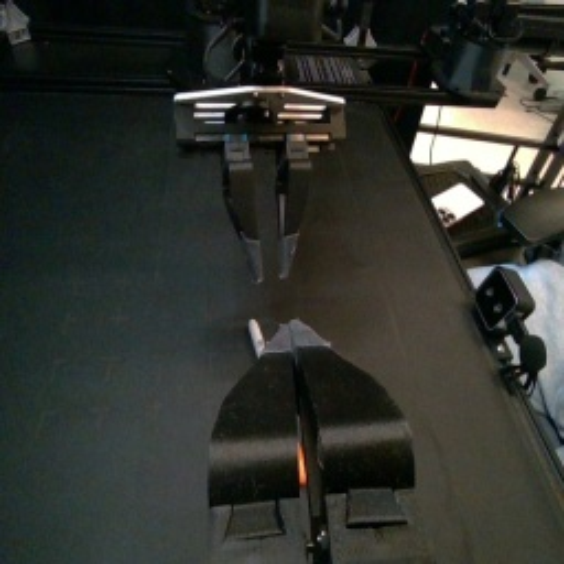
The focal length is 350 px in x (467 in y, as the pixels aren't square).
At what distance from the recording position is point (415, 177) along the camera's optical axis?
587 millimetres

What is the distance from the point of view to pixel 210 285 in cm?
42.0

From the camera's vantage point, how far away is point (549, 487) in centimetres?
33.1

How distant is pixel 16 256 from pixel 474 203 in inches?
36.09

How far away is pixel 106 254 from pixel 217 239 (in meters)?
0.137

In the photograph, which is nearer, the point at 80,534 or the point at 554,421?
the point at 80,534

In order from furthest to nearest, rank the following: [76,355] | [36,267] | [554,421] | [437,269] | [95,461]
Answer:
[554,421] → [437,269] → [36,267] → [76,355] → [95,461]

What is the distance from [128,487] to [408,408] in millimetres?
275

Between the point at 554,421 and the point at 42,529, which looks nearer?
the point at 42,529

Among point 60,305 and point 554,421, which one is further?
point 554,421

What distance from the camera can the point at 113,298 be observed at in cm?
39.5

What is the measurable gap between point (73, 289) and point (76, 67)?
18.31 inches

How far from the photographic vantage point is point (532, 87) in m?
2.964

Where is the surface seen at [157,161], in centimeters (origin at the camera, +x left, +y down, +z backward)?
(19.4, -14.6, -53.7)

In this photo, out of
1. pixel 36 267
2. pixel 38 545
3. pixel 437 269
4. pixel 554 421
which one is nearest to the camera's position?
pixel 38 545

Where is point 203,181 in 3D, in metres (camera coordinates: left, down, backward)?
(0.118, -0.118, -0.522)

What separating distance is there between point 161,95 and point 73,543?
0.568 meters

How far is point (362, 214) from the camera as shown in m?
0.519

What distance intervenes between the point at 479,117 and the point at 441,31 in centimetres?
206.3

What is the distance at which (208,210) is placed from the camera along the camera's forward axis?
49.0 cm

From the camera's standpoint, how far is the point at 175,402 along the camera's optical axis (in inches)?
13.36

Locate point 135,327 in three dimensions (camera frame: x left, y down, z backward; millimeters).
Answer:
(161, 34, -379)

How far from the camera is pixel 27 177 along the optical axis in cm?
49.1
